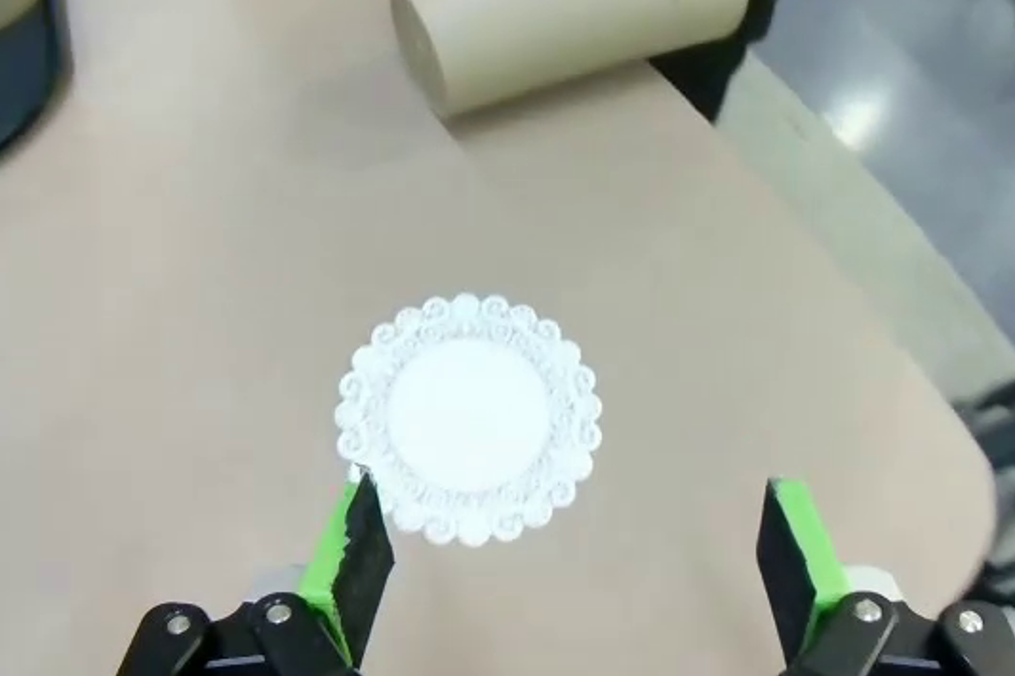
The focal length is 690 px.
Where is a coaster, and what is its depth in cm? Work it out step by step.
Pixel: (467, 419)
Endpoints: (336, 420), (595, 420)
Size in the image = 595 − 336 = 259 px
Actual size ≈ 9.7 cm
Depth = focal length × actual size ÷ size in the image = 690 × 9.7 ÷ 259 = 25.8 cm
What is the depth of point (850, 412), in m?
0.267
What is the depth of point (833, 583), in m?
0.099
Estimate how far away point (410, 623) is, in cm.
21.4
